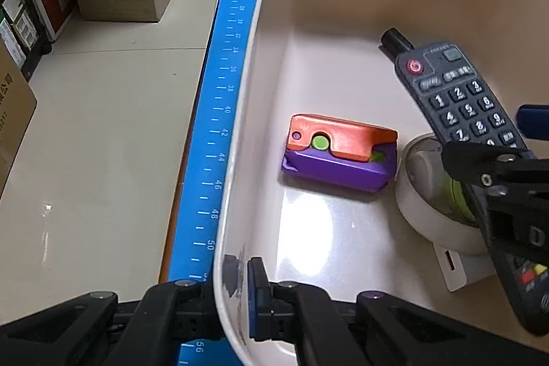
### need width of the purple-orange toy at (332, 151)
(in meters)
~0.040 m

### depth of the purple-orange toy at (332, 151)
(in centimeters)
~22.2 cm

